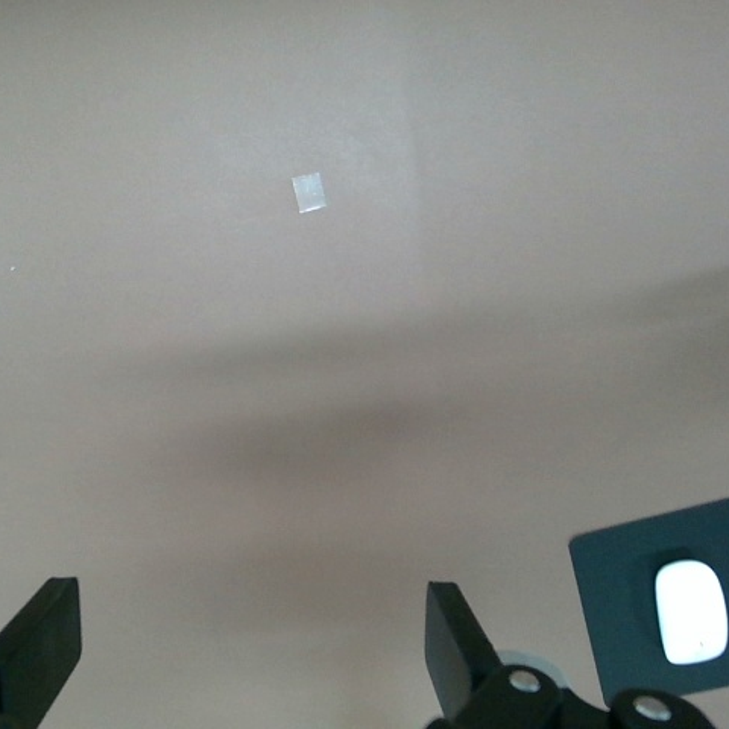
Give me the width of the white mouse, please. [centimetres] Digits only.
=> 6.0
